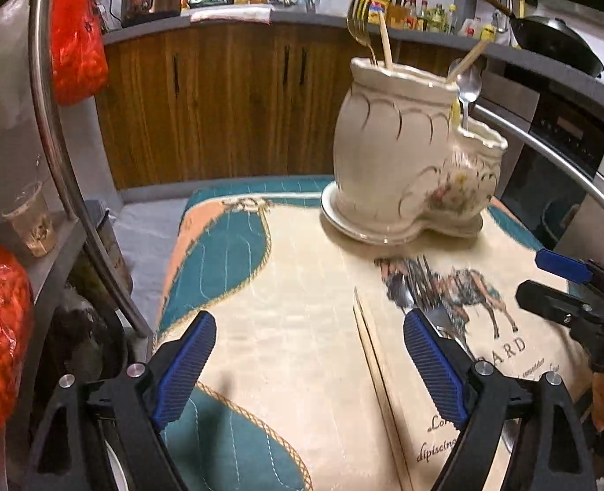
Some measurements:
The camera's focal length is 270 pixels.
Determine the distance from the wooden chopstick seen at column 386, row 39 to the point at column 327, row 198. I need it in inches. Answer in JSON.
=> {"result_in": 6.3}
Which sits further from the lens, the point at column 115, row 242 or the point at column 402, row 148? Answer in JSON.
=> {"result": "point at column 115, row 242"}
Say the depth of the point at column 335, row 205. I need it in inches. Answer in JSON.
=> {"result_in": 9.7}
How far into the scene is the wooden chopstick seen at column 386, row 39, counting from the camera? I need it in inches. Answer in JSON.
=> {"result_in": 6.9}
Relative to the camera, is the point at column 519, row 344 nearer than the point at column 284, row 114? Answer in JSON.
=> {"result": true}
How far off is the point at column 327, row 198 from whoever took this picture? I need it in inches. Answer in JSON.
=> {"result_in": 9.9}
